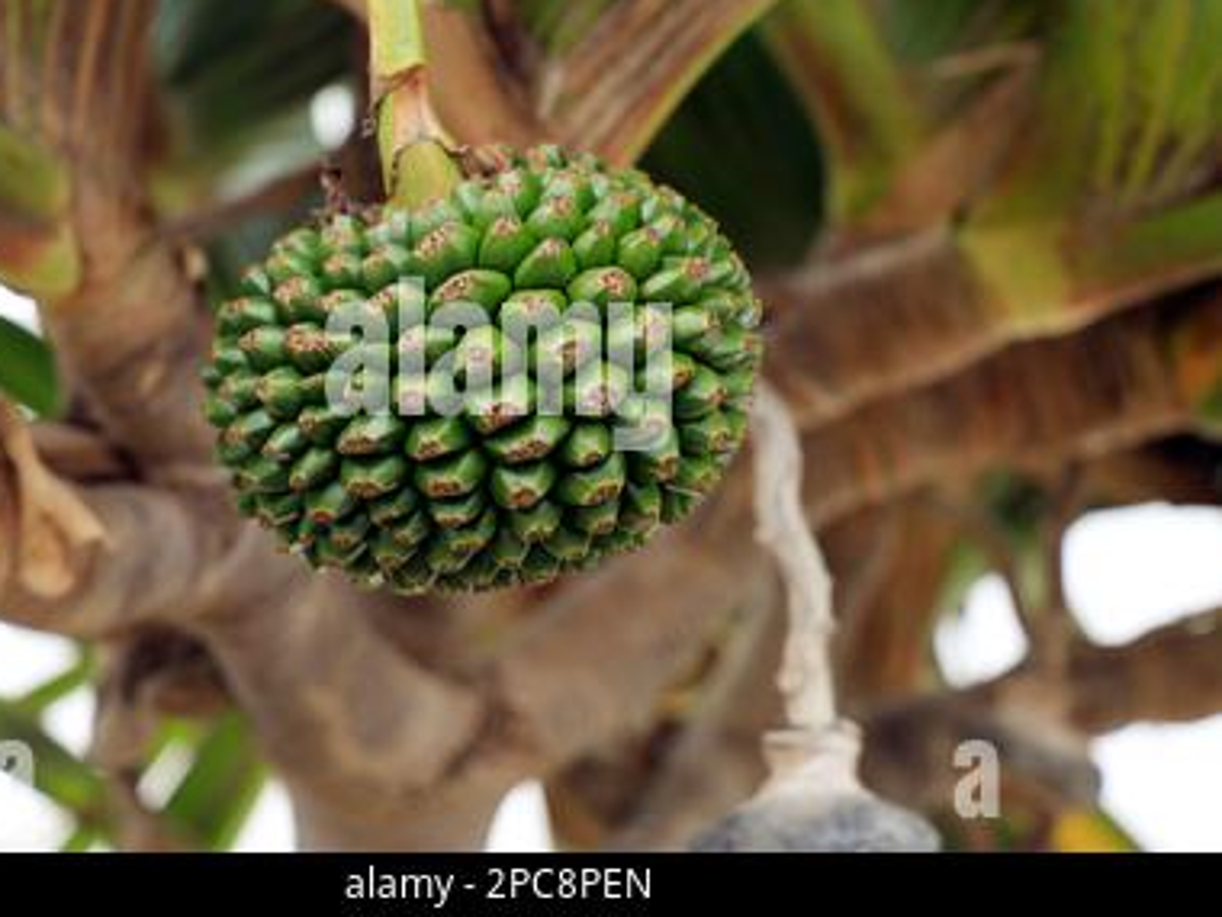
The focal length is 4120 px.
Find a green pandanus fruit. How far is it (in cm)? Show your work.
Location: (490, 374)
Edge pixels: (220, 439), (754, 310)
Span in pixels = sqrt((754 - 220)^2 + (439 - 310)^2) = 549 px
Real span ≈ 17.0 cm
Distance = focal length * real span / span in pixels = 4120 * 17.0 / 549 = 127.6 cm
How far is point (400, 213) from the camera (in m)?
1.278
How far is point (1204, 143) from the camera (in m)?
1.675
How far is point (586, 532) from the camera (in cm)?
129.0
